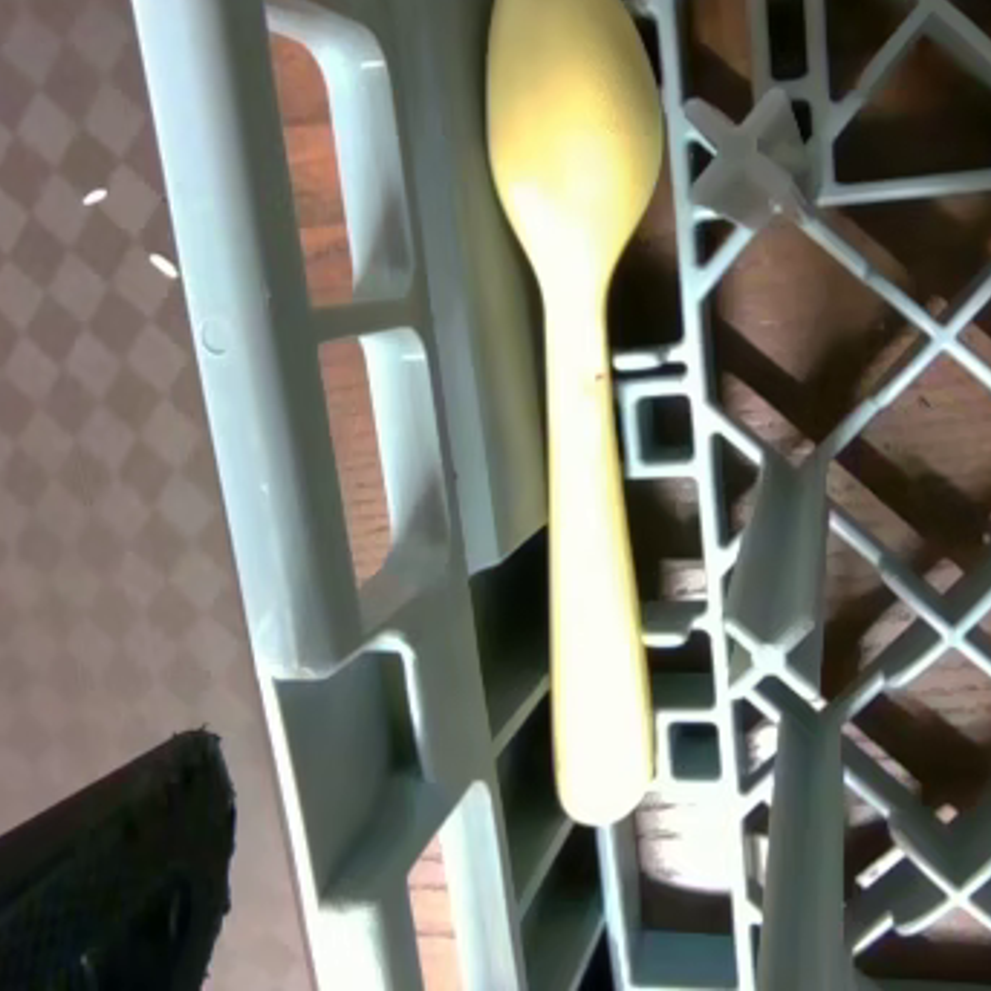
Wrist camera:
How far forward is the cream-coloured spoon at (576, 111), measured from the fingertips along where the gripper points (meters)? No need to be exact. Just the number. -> 0.09
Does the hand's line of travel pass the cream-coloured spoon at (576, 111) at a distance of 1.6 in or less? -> No
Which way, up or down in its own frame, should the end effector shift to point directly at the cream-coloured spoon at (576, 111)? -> up
